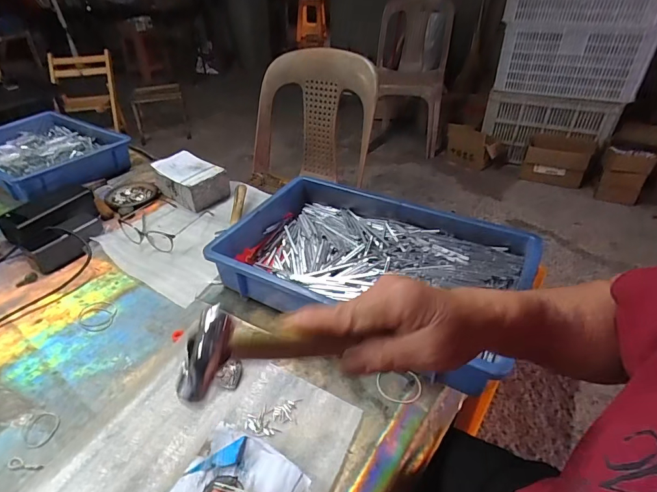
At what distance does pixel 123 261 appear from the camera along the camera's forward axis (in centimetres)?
65.1

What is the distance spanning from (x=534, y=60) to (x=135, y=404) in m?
1.73

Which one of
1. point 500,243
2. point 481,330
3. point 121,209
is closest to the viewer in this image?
point 481,330

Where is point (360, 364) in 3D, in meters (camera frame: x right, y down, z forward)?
(0.019, 0.071, 0.238)

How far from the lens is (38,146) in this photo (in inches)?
37.54

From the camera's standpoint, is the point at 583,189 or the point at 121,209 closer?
the point at 121,209

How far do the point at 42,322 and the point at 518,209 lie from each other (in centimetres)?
158.5

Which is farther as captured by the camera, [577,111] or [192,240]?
[577,111]

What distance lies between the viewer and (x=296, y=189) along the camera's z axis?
730 mm

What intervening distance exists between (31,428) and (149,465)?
0.520 feet

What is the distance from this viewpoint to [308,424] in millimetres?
450

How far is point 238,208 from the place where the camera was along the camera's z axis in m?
0.74

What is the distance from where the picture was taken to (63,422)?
430 millimetres

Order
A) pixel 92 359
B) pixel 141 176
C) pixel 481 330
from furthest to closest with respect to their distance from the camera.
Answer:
pixel 141 176
pixel 92 359
pixel 481 330

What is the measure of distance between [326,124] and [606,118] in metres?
1.13

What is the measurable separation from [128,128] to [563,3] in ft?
7.13

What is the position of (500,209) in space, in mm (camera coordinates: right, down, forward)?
(668, -144, 1602)

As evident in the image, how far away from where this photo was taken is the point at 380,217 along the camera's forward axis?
0.70m

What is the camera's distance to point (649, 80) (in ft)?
4.92

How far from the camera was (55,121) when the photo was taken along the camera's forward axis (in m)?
1.02

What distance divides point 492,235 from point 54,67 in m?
2.36

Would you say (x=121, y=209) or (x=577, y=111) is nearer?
(x=121, y=209)

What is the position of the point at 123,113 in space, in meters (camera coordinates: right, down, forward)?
(-1.187, -0.763, 2.169)
